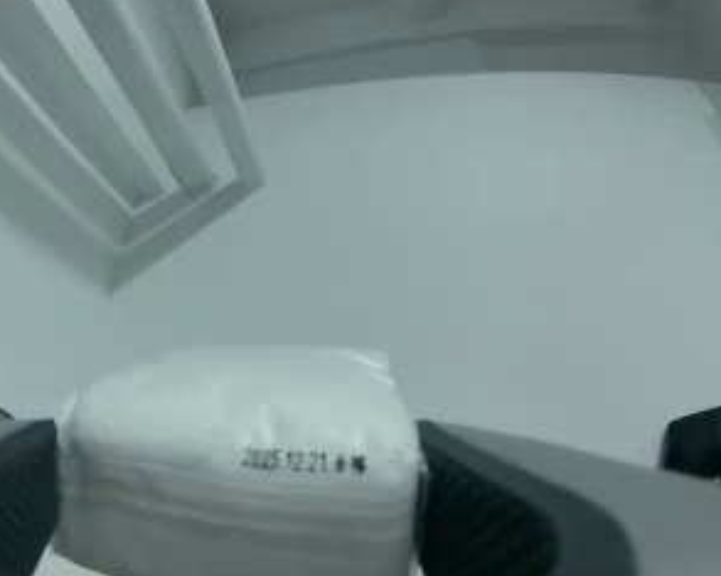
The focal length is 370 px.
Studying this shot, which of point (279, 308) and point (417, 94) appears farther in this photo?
point (417, 94)

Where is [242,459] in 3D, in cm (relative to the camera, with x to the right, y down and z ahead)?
(-2.2, 3.5, 7.1)

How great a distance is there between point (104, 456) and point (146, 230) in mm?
1342

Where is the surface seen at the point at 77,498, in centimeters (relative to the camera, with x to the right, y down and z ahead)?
(-6.3, 5.5, 6.8)

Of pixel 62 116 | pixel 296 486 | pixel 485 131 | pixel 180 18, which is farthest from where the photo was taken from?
pixel 485 131

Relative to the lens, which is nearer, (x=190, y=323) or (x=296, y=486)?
(x=296, y=486)

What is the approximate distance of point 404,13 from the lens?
1.950 m

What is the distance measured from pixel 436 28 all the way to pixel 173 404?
7.803 ft

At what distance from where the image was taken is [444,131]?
1.346m

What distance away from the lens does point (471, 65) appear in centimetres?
176.8

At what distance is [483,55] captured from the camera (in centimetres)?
180.1

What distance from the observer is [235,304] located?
1.073 metres

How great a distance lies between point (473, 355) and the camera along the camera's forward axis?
1028mm

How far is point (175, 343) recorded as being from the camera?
1016mm

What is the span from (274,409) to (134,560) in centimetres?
5.1

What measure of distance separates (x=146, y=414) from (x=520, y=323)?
43.44 inches

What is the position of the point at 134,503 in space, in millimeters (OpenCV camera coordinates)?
(-46, 51, 68)

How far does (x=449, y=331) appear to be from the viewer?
1.053 meters

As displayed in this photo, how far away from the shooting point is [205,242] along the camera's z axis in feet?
3.804

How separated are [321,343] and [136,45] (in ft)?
3.074

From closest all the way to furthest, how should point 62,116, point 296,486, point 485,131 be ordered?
1. point 296,486
2. point 62,116
3. point 485,131

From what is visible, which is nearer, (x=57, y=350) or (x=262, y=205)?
(x=57, y=350)

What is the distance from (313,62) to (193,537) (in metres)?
2.122
